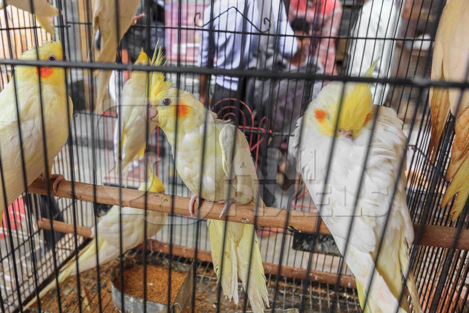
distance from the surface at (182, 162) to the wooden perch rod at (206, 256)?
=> around 10.1 in
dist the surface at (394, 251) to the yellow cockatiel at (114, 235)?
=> around 13.7 in
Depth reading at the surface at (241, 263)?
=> around 15.6 in
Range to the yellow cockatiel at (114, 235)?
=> around 20.8 in
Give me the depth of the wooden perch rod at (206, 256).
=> around 23.1 in
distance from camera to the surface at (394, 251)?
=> around 13.2 in
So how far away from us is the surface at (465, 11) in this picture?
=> around 13.4 in
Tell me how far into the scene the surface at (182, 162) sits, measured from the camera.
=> around 14.6 in
